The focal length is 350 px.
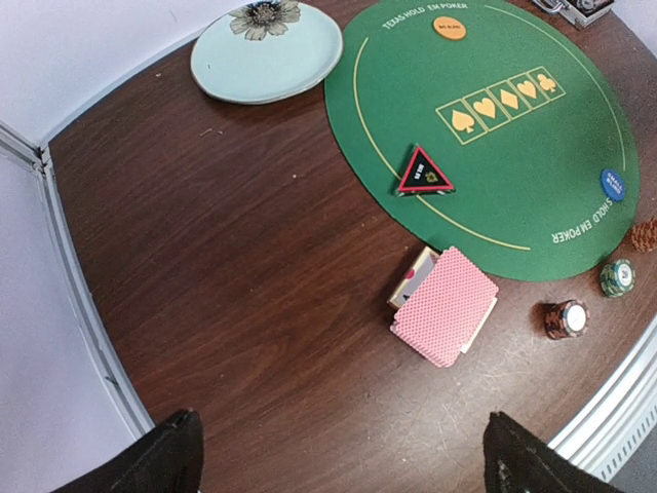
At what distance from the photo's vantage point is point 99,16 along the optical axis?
0.305m

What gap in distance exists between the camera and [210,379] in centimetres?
31.7

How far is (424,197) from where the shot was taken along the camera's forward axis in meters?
0.357

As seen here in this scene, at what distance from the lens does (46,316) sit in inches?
12.38

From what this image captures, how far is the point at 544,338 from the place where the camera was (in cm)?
32.9

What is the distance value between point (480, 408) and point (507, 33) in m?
0.531

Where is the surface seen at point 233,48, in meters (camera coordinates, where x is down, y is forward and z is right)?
(-0.280, 0.393, -0.140)

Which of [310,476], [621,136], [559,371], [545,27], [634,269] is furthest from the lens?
[545,27]

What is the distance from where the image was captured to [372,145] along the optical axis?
369 mm

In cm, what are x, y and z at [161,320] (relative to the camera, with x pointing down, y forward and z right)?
(6.7, 32.8, -18.5)

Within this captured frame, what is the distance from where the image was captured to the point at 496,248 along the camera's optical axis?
34.7 cm

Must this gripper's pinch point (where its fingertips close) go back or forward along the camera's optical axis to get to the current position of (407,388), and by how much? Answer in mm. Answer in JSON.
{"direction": "forward", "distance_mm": 225}

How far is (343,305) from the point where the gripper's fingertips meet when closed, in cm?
24.2

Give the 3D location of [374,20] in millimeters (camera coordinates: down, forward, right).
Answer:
(-339, 414, 53)

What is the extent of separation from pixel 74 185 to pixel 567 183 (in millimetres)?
640

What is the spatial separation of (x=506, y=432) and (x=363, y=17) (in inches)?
20.33

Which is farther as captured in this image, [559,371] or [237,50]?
[237,50]

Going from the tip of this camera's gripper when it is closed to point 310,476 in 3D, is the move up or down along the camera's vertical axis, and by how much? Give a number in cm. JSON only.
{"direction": "down", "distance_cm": 16.6}

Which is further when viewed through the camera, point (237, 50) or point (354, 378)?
point (237, 50)

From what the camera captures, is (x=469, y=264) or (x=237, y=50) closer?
(x=469, y=264)

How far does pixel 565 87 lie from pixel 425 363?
448 millimetres

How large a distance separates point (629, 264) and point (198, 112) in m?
0.563

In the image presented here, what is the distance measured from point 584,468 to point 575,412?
0.083 m

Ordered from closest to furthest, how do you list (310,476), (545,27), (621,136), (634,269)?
(310,476), (634,269), (621,136), (545,27)

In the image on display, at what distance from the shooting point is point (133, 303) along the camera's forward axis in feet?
1.087

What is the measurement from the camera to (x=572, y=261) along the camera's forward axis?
1.131 ft

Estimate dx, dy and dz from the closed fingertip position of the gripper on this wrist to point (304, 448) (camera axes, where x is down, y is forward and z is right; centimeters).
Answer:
(13.6, 21.2, -3.4)
